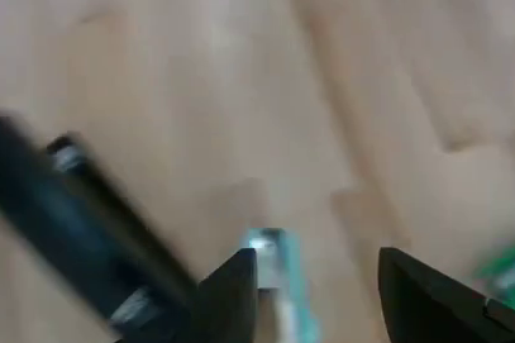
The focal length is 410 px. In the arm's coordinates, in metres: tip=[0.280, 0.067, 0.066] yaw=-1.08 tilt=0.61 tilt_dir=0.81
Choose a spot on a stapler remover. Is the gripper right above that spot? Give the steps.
Stapler remover: pixel (284, 306)
Spot straight below the gripper: (347, 280)
Error right in the image ≈ -0.022 m
Error up in the image ≈ -0.010 m
Image right, in the arm's axes = (cos(yaw), sin(yaw)) = (cos(-1.08), sin(-1.08)) = (0.471, -0.882)
Image up, in the arm's axes = (-sin(yaw), cos(yaw)) = (0.882, 0.471)
Move = error right · image right + error up · image up = -0.022 · (0.471, -0.882) + (-0.010) · (0.882, 0.471) = (-0.019, 0.015) m
Goal = tip + move = (0.280, 0.067) + (-0.019, 0.015) = (0.261, 0.082) m
Length of the move = √((-0.019)² + 0.015²) = 0.024 m
Lined up (within 0.02 m)? 0.024 ≥ 0.02, so no
